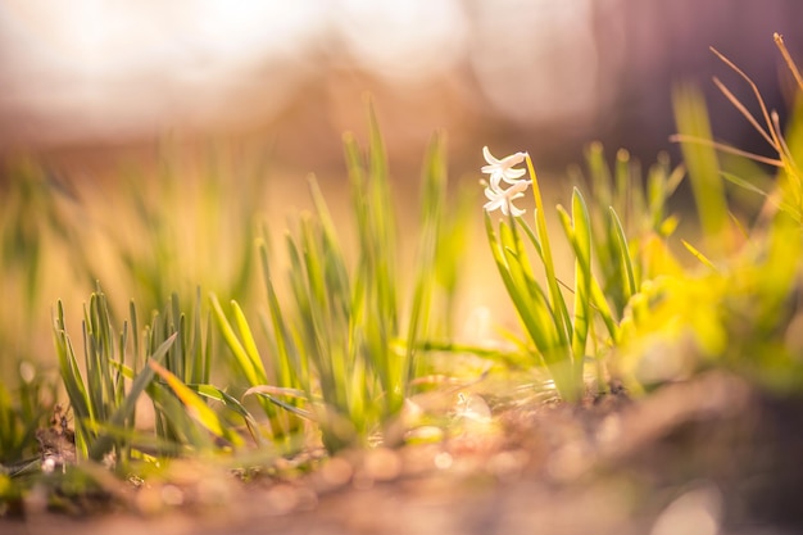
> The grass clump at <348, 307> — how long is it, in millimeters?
199 millimetres
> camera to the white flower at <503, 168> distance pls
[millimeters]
700 millimetres
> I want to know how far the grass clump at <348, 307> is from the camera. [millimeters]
770 millimetres
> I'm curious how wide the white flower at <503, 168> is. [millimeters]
25 millimetres
